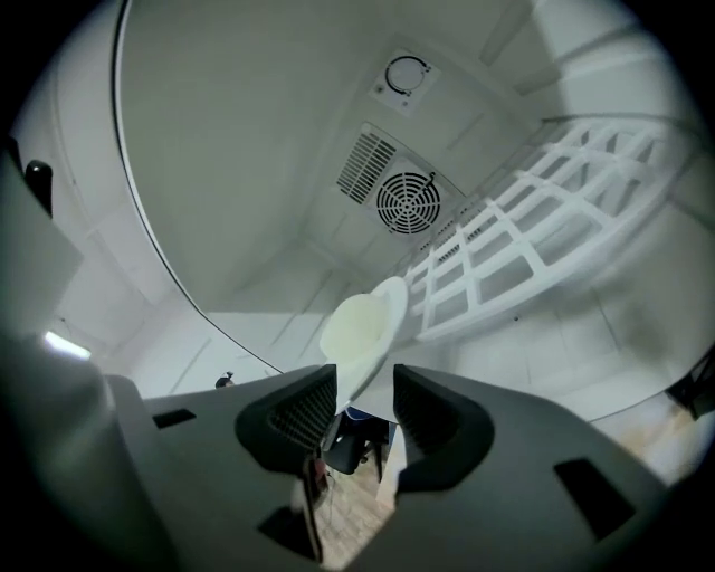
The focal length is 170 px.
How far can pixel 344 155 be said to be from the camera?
0.611ft

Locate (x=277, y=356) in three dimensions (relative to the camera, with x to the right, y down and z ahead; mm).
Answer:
(-110, 99, 201)

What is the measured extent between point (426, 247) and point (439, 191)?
6.9cm

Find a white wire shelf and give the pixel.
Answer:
(524,239)

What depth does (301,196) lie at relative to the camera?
0.24 m

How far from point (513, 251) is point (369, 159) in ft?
0.62

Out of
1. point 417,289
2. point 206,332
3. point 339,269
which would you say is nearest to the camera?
point 417,289

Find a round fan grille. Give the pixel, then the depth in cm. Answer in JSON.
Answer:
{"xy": [404, 205], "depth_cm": 19.5}

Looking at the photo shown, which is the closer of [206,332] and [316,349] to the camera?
[316,349]

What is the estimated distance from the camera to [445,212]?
0.19 m

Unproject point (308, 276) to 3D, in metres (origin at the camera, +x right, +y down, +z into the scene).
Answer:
(-0.087, -0.011, 0.280)

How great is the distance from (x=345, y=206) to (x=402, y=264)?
120 mm

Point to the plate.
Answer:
(364, 327)

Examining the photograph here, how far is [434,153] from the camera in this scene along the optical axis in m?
0.15

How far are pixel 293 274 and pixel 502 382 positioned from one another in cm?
36.1

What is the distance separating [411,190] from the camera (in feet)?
0.59

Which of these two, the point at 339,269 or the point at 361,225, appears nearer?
the point at 361,225

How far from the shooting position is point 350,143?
0.569 ft

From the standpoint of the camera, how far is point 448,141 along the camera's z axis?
0.14 metres

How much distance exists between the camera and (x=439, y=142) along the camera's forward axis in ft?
0.46
